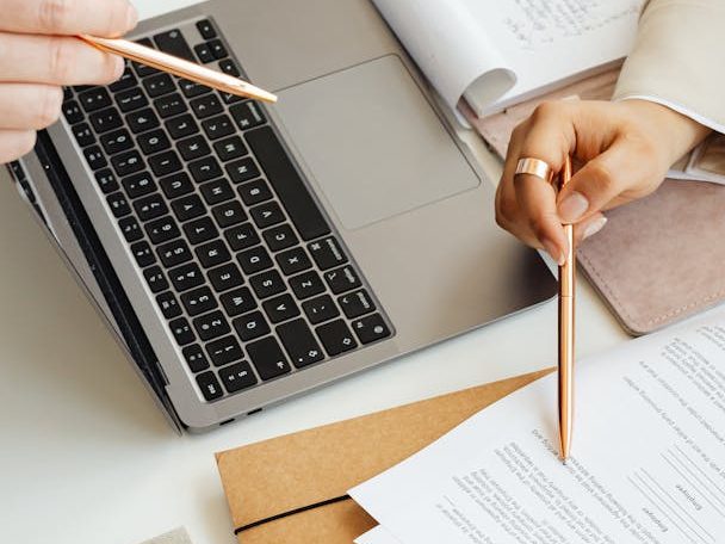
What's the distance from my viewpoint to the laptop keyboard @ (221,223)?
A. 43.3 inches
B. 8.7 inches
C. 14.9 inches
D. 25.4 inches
A
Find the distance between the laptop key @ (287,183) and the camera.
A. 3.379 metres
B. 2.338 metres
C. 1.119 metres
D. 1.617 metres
C
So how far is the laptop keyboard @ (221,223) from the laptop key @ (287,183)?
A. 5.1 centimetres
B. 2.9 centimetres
A
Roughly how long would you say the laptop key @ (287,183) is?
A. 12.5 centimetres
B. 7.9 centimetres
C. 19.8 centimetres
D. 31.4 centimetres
B
